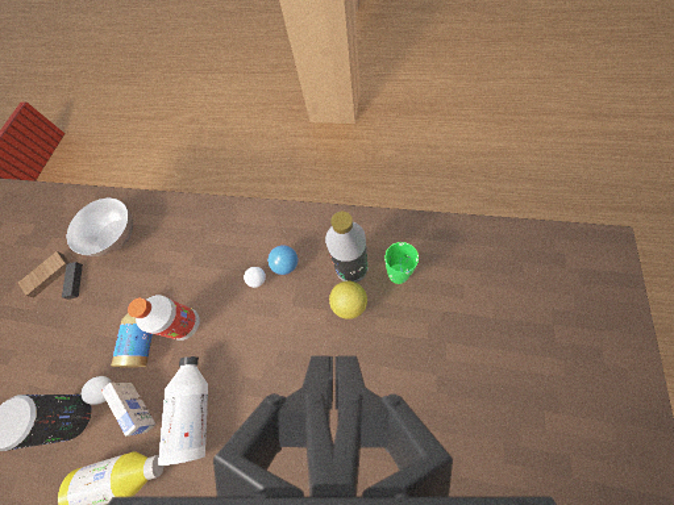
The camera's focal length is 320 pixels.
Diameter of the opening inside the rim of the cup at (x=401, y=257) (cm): 5.2 centimetres
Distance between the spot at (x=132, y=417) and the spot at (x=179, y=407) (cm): 9.1 centimetres
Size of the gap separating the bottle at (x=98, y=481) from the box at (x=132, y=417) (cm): 2.4 centimetres
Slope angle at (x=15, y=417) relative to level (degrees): 0 degrees
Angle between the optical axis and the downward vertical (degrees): 24 degrees
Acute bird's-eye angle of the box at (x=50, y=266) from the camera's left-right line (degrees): 47 degrees
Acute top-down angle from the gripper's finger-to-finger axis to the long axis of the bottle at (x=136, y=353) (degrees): 87 degrees
